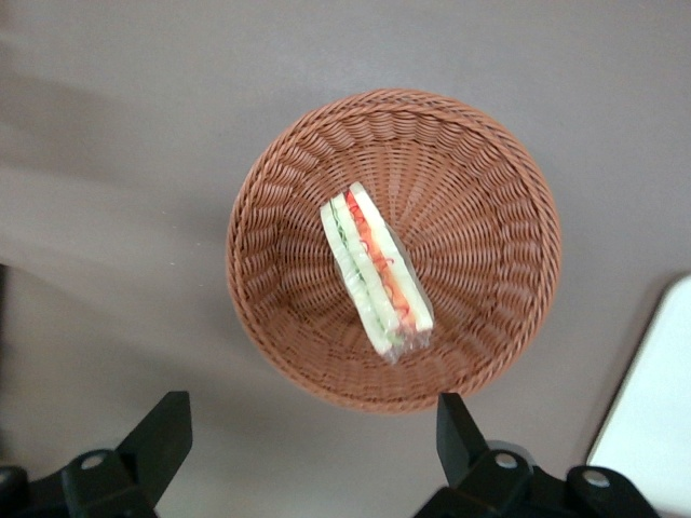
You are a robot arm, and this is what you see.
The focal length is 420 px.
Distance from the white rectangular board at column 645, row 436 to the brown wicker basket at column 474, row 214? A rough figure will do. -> 0.32 m.
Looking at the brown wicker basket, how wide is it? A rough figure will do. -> 0.29 m.
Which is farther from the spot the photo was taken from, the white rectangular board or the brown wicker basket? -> The white rectangular board.
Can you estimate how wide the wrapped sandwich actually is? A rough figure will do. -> 0.05 m.
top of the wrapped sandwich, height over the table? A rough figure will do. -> 0.13 m.
